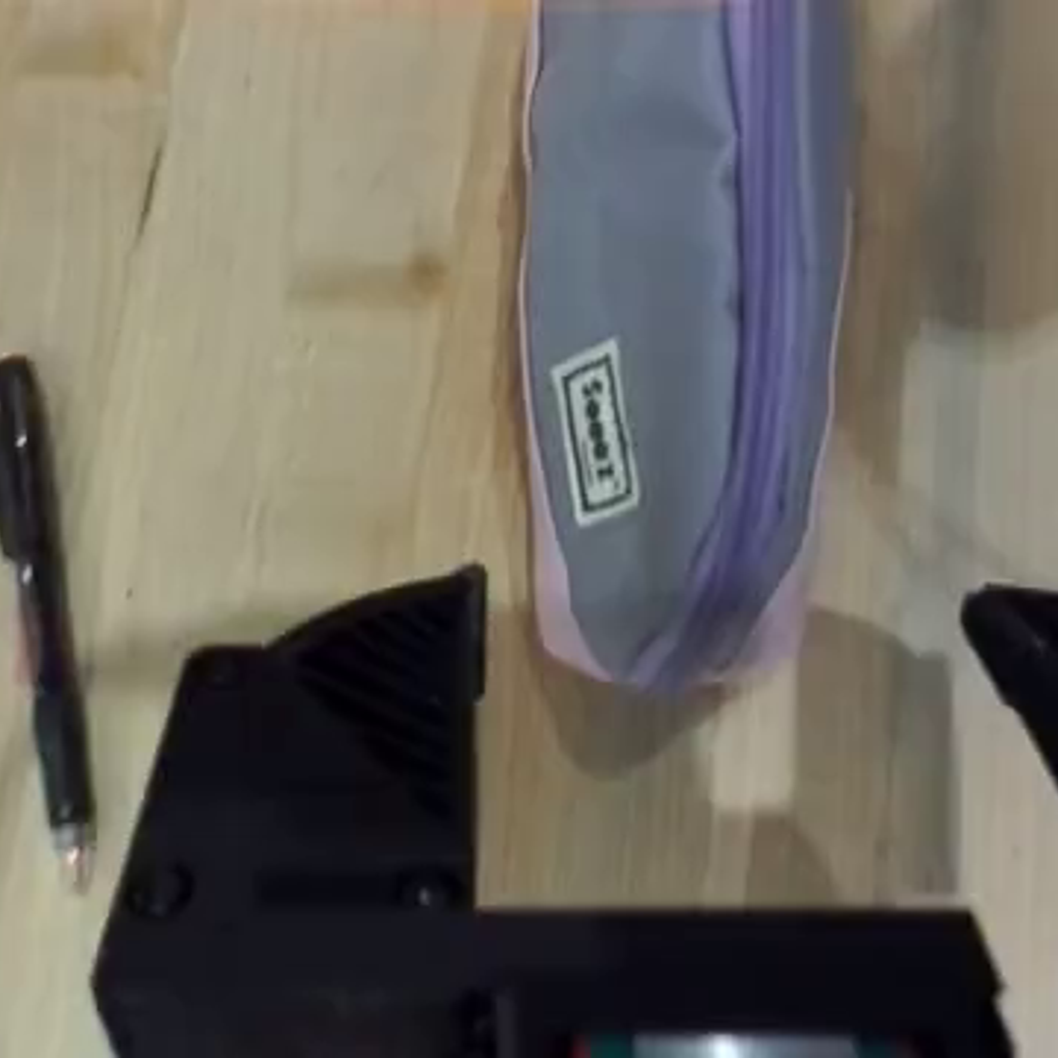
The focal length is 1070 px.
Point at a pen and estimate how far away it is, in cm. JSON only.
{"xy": [42, 621], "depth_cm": 28.7}
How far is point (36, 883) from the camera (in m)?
0.280
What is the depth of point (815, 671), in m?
0.299
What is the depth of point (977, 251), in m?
0.325
